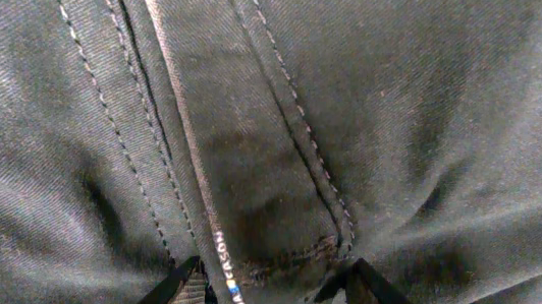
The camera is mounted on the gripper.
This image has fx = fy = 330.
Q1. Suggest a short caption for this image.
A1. Close-up of a dark stitched garment

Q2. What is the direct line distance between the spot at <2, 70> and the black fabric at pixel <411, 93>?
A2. 0.096 m

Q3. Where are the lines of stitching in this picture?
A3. They run along the dark cloth, on both sides of the folded strip near the middle.

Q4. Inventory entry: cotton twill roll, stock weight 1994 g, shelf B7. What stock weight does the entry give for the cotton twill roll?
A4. The entry gives a stock weight of 1994 g.

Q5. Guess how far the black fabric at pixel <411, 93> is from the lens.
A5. 0.088 m

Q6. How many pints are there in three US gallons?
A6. There are 24 US pints in three US gallons.

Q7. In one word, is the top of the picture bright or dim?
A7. Dim

